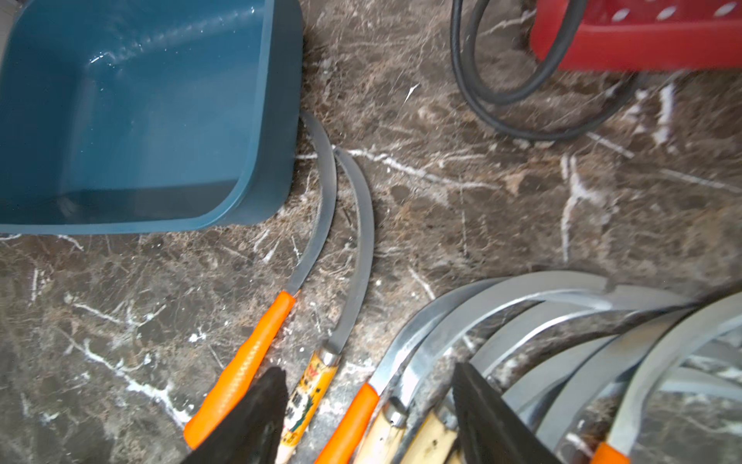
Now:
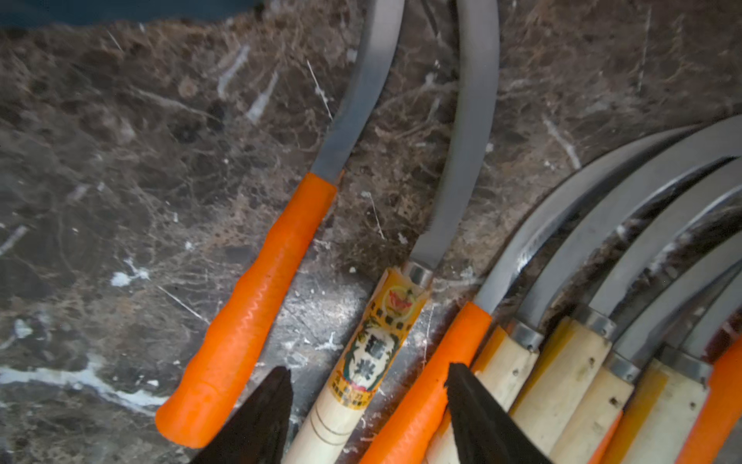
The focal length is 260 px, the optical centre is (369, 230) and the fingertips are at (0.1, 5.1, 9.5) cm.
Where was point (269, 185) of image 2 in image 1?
[267, 294]
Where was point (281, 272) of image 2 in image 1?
[260, 344]
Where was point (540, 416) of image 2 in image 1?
out of view
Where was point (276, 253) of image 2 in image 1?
[259, 333]
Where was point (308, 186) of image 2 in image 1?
[280, 298]
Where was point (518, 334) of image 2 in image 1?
[389, 413]
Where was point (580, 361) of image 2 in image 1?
[427, 442]
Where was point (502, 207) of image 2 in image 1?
[388, 320]
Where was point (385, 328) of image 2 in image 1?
[303, 388]
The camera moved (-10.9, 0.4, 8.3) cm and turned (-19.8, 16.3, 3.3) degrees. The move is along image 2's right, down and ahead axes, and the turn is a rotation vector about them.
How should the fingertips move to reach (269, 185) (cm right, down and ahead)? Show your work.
Same point in image 1: (267, 294)
Lens distortion: small
Corrected for the turn = (267, 294) rotated by (19.8, -16.3, -3.3) degrees = (175, 214)
Disparity in x = 175 - 269 = -94 px
Pixels from centre = 175 - 369 = -194 px
Depth = (focal length * move right - pixels from centre * move ahead) / disparity = (260 * (-10.9) - (-194) * 8.3) / (-94) = (-2834 - (-1610.2)) / (-94) = -1223.8 / (-94) = 13.0 cm
Right of the camera = (x - centre x) * depth / focal length = (269 - 369) * 13.0 / 260 = -5.0 cm
Down from the camera = (y - centre y) * depth / focal length = (185 - 230) * 13.0 / 260 = -2.2 cm
Offset = (right, down, depth) - fingertips = (-5.0, -2.2, 13.0) - (0.1, 5.1, 9.5) = (-5.1, -7.3, 3.5) cm
Between the fingers? no
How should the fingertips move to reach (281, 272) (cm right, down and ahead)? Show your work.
Same point in image 1: (260, 344)
Lens distortion: small
Corrected for the turn = (260, 344) rotated by (19.8, -16.3, -3.3) degrees = (180, 266)
Disparity in x = 180 - 281 = -101 px
Pixels from centre = 180 - 369 = -189 px
Depth = (focal length * move right - pixels from centre * move ahead) / disparity = (260 * (-10.9) - (-189) * 8.3) / (-101) = (-2834 - (-1568.7)) / (-101) = -1265.3 / (-101) = 12.5 cm
Right of the camera = (x - centre x) * depth / focal length = (281 - 369) * 12.5 / 260 = -4.2 cm
Down from the camera = (y - centre y) * depth / focal length = (272 - 230) * 12.5 / 260 = 2.0 cm
Offset = (right, down, depth) - fingertips = (-4.2, 2.0, 12.5) - (0.1, 5.1, 9.5) = (-4.3, -3.1, 3.0) cm
Between the fingers? no
